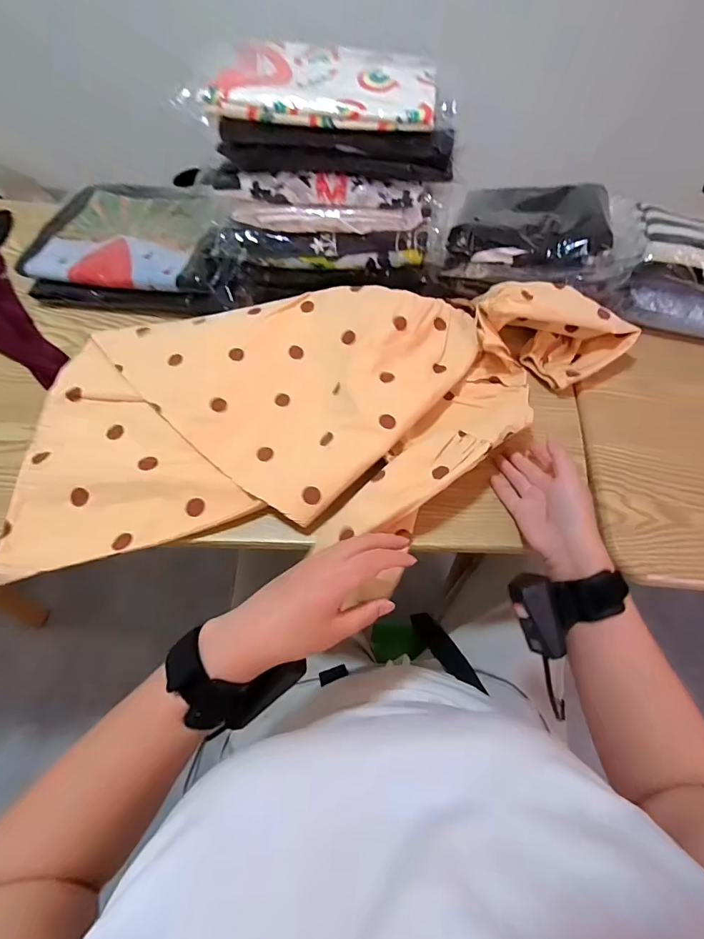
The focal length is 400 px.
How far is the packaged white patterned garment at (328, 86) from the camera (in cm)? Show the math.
Edge pixels: (183, 88), (443, 110)
Actual size ≈ 28.7 cm
Size in the image = √((443 - 183)² + (110 - 88)²) = 261 px
Depth = focal length · actual size / size in the image = 400 · 28.7 / 261 = 44.0 cm
